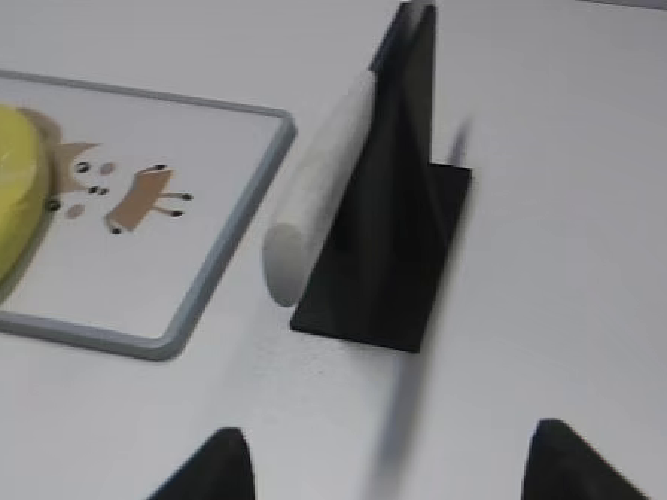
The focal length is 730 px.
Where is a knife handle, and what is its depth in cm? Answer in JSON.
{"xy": [314, 195], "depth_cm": 27.5}
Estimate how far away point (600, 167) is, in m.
0.501
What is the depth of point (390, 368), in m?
0.411
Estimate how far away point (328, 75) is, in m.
0.569
